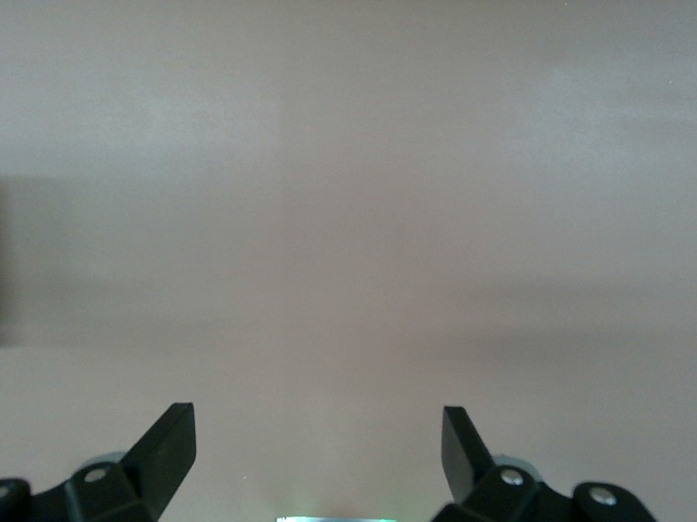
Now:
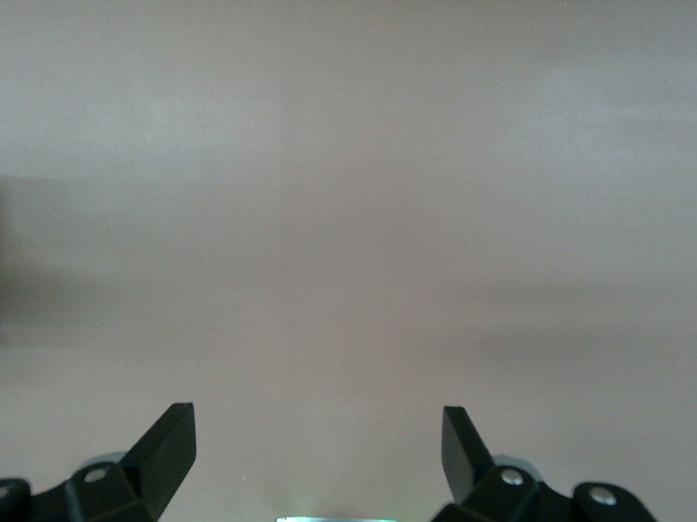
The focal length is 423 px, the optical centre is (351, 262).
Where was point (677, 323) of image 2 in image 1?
[678, 323]
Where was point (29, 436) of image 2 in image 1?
[29, 436]
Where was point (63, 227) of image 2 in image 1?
[63, 227]
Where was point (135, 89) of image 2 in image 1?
[135, 88]
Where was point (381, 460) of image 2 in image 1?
[381, 460]
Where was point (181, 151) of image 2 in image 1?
[181, 151]
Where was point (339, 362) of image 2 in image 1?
[339, 362]
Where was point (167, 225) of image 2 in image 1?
[167, 225]
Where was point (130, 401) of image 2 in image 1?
[129, 401]
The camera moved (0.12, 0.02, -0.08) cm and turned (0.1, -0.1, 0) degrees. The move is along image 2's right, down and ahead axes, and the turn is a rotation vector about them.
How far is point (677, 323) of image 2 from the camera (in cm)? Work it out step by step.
Same point in image 1: (678, 323)
Lens distortion: small
Corrected for the turn = (678, 323) rotated by (-0.1, 0.1, 0) degrees = (679, 324)
Disparity in x = 679 - 677 = 2 px, too small to triangulate
Depth by eye ≈ 59.5 cm
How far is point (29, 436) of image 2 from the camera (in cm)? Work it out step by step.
Same point in image 1: (29, 436)
Lens distortion: small
Corrected for the turn = (29, 436) rotated by (-0.1, 0.1, 0) degrees = (30, 437)
Disparity in x = 30 - 29 = 1 px, too small to triangulate
Depth by eye ≈ 64.7 cm
